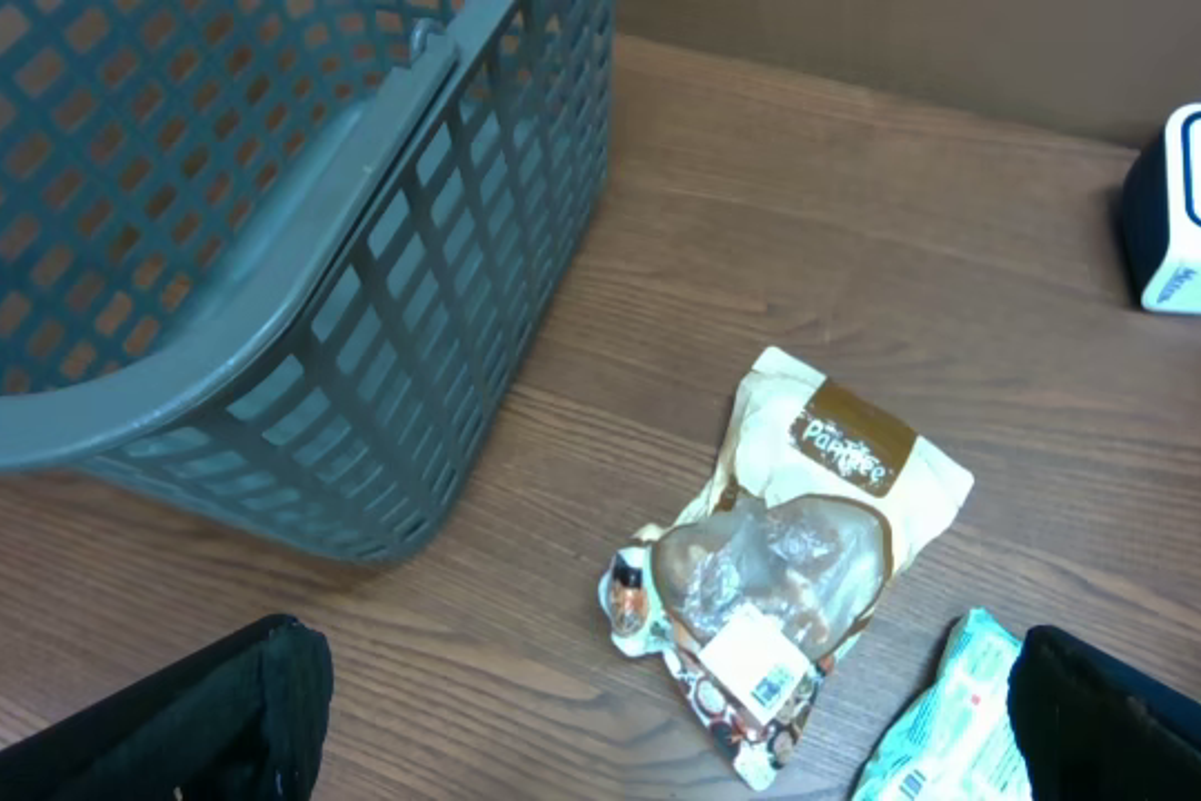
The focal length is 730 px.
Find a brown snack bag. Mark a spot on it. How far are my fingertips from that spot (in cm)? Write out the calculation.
Where the fingertips would meet: at (656, 658), depth ≈ 9.5 cm
Brown snack bag: at (741, 590), depth ≈ 38.8 cm
Ahead = object depth − fingertip depth = 38.8 − 9.5 = 29.3 cm
Right of the fingertips ≈ 4.3 cm
Down from the fingertips ≈ 6.7 cm
Straight-line distance = √(ahead² + right² + down²) = √(29.3² + 4.3² + 6.7²) = 30.4 cm
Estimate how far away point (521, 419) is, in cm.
48.0
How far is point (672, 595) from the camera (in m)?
0.39
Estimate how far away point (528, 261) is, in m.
0.41
